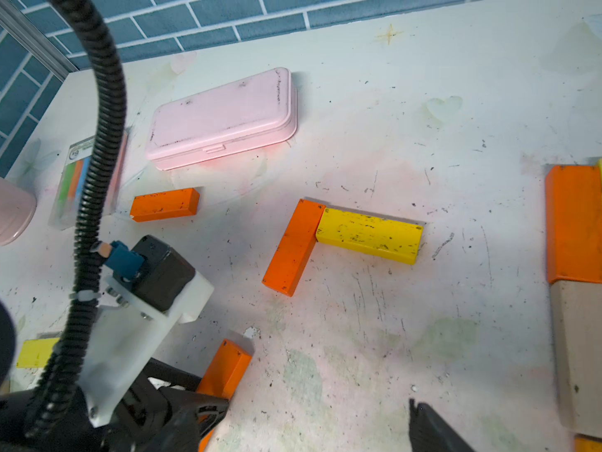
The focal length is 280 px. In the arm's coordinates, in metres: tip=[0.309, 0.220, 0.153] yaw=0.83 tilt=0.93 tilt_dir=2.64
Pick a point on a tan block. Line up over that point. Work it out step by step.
Tan block: pixel (588, 360)
Spot straight below the gripper: (354, 405)
Gap right in the image ≈ 0.151 m
Gap up in the image ≈ 0.027 m
Image right, in the arm's axes = (cos(yaw), sin(yaw)) = (cos(0.83), sin(0.83)) = (0.675, 0.738)
Image up, in the arm's axes = (-sin(yaw), cos(yaw)) = (-0.738, 0.675)
Move = gap right × image right + gap up × image up = 0.151 × (0.675, 0.738) + 0.027 × (-0.738, 0.675) = (0.082, 0.130) m
New position = tip + move = (0.309, 0.220) + (0.082, 0.130) = (0.391, 0.350) m
Distance to move = √(0.082² + 0.130²) = 0.154 m
Lined up before moving (within 0.02 m)? 0.154 ≥ 0.02, so no
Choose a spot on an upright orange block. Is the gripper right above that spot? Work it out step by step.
Upright orange block: pixel (574, 223)
Spot straight below the gripper: (354, 405)
Gap right in the image ≈ 0.171 m
Gap up in the image ≈ 0.115 m
Image right, in the arm's axes = (cos(yaw), sin(yaw)) = (cos(0.83), sin(0.83)) = (0.675, 0.738)
Image up, in the arm's axes = (-sin(yaw), cos(yaw)) = (-0.738, 0.675)
Move = gap right × image right + gap up × image up = 0.171 × (0.675, 0.738) + 0.115 × (-0.738, 0.675) = (0.031, 0.204) m
New position = tip + move = (0.309, 0.220) + (0.031, 0.204) = (0.340, 0.424) m
Distance to move = √(0.031² + 0.204²) = 0.206 m
Lined up (within 0.02 m)? 0.206 ≥ 0.02, so no
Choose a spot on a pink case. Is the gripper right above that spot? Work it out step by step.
Pink case: pixel (223, 117)
Spot straight below the gripper: (354, 405)
Gap right in the image ≈ -0.128 m
Gap up in the image ≈ 0.292 m
Image right, in the arm's axes = (cos(yaw), sin(yaw)) = (cos(0.83), sin(0.83)) = (0.675, 0.738)
Image up, in the arm's axes = (-sin(yaw), cos(yaw)) = (-0.738, 0.675)
Move = gap right × image right + gap up × image up = -0.128 × (0.675, 0.738) + 0.292 × (-0.738, 0.675) = (-0.302, 0.103) m
New position = tip + move = (0.309, 0.220) + (-0.302, 0.103) = (0.007, 0.323) m
Distance to move = √((-0.302)² + 0.103²) = 0.319 m
Lined up (within 0.02 m)? 0.319 ≥ 0.02, so no
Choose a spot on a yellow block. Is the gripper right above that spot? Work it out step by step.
Yellow block: pixel (368, 234)
Spot straight below the gripper: (354, 405)
Gap right in the image ≈ 0.026 m
Gap up in the image ≈ 0.129 m
Image right, in the arm's axes = (cos(yaw), sin(yaw)) = (cos(0.83), sin(0.83)) = (0.675, 0.738)
Image up, in the arm's axes = (-sin(yaw), cos(yaw)) = (-0.738, 0.675)
Move = gap right × image right + gap up × image up = 0.026 × (0.675, 0.738) + 0.129 × (-0.738, 0.675) = (-0.078, 0.106) m
New position = tip + move = (0.309, 0.220) + (-0.078, 0.106) = (0.231, 0.326) m
Distance to move = √((-0.078)² + 0.106²) = 0.132 m
Lined up (within 0.02 m)? 0.132 ≥ 0.02, so no
